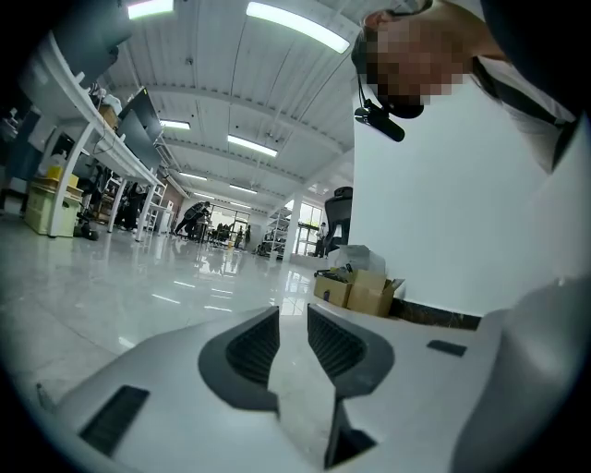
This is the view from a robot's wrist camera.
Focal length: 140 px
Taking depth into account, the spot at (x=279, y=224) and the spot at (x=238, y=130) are 3.32 meters apart.
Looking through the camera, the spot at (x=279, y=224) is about 5.21 meters away.
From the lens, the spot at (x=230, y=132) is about 2.99 meters away.
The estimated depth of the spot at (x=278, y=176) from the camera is 4.97 meters.
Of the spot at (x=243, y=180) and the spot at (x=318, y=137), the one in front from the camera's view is the spot at (x=318, y=137).
